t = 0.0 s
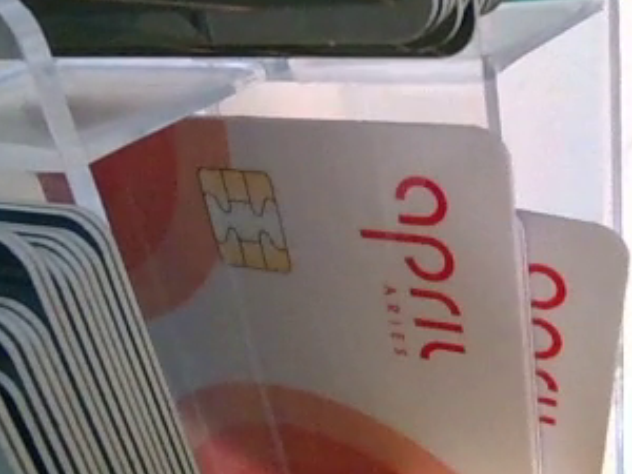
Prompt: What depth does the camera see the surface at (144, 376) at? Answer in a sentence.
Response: The camera is 70 millimetres from the surface at (144, 376).

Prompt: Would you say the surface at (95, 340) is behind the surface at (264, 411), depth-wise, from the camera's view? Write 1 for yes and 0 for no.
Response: 0

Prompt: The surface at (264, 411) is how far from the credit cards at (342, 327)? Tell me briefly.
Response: Roughly 17 millimetres.

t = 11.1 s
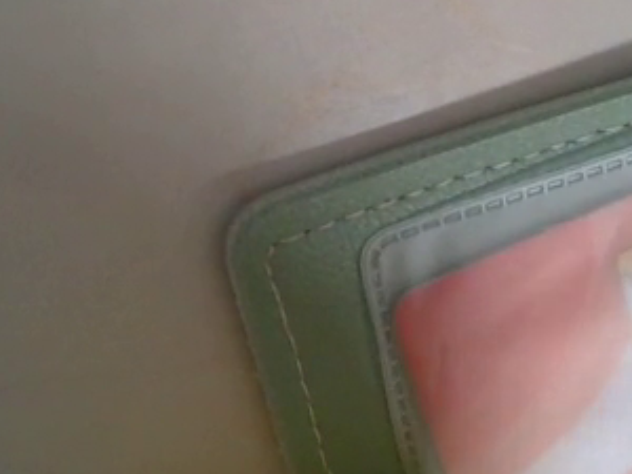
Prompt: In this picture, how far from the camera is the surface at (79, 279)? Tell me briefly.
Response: 69 millimetres.

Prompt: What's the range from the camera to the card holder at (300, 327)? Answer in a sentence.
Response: The card holder at (300, 327) sits about 76 millimetres away.

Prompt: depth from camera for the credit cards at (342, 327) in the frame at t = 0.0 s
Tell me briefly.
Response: 80 millimetres from the camera.

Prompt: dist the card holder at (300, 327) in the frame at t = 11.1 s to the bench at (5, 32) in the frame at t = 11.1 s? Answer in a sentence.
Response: It comes to 35 millimetres.

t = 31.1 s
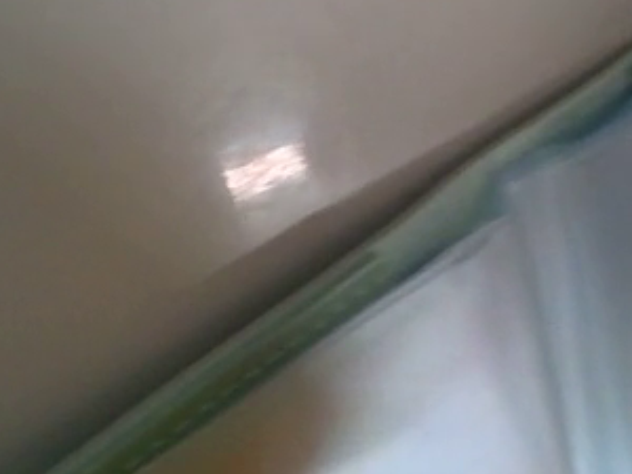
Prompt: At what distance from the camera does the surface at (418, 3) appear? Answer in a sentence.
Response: I'd say 91 millimetres.

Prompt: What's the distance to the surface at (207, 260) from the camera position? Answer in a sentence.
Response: Its depth is about 91 millimetres.

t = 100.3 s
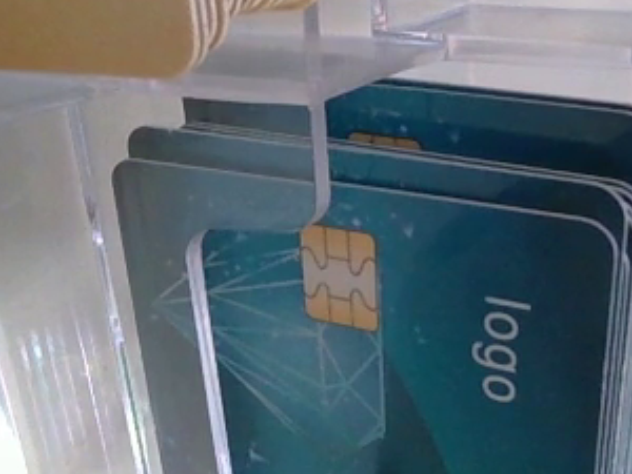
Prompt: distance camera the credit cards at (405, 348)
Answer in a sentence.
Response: It's about 84 millimetres away.

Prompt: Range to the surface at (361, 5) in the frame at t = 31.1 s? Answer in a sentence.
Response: Its depth is about 87 millimetres.

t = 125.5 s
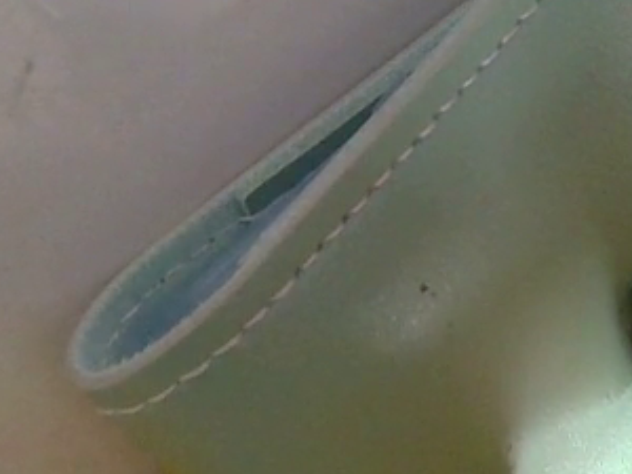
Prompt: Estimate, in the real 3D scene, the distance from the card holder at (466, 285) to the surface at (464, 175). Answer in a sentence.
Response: The distance is about 11 millimetres.

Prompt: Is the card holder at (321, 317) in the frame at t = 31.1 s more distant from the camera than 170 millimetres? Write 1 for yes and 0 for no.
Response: 0

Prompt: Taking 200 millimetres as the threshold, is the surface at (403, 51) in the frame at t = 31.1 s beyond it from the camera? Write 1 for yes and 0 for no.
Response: 0

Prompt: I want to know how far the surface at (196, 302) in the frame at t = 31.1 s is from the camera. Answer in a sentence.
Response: It's about 93 millimetres away.

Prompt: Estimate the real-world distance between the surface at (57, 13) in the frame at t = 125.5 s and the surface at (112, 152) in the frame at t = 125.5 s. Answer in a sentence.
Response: It's about 13 millimetres.

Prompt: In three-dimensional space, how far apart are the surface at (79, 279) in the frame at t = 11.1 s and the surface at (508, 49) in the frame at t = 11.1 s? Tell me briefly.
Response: approx 42 millimetres

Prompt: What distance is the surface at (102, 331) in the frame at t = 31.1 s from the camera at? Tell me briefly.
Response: Approximately 89 millimetres.

